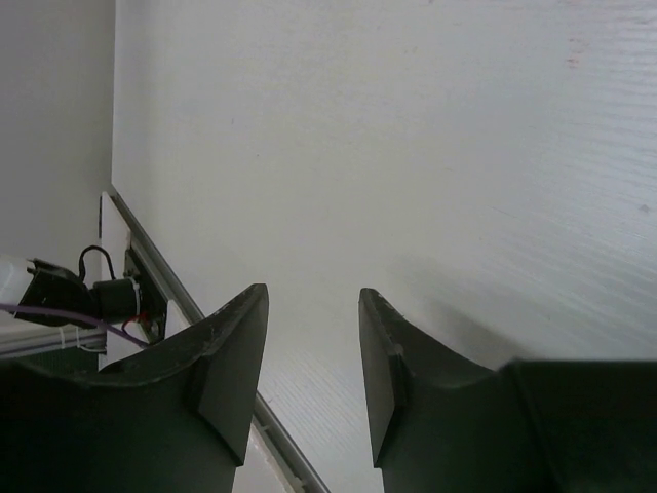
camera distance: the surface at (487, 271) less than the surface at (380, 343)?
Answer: No
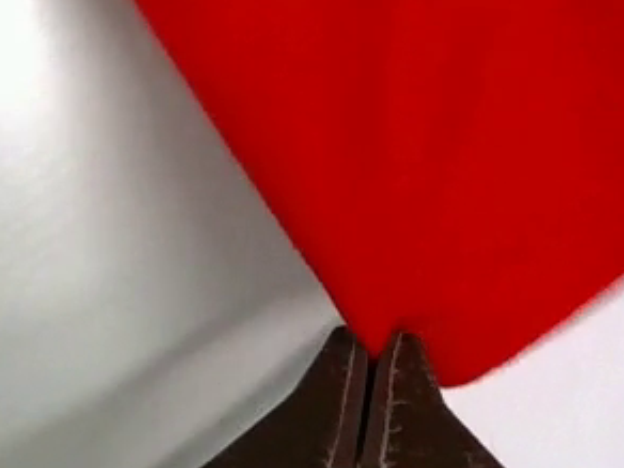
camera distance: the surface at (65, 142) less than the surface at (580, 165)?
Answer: Yes
